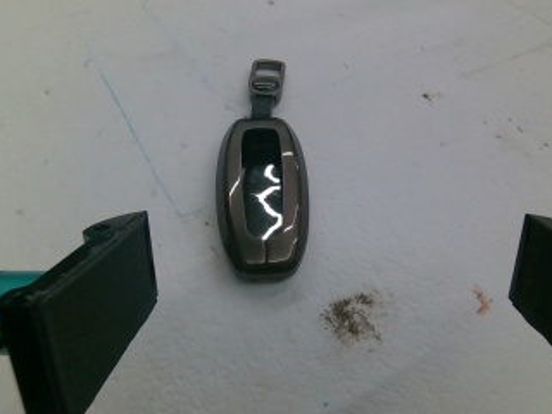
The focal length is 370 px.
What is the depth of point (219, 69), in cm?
24.5
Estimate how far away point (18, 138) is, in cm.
19.6
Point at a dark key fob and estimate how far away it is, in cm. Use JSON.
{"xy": [261, 175], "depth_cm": 17.0}
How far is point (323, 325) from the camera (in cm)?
14.6
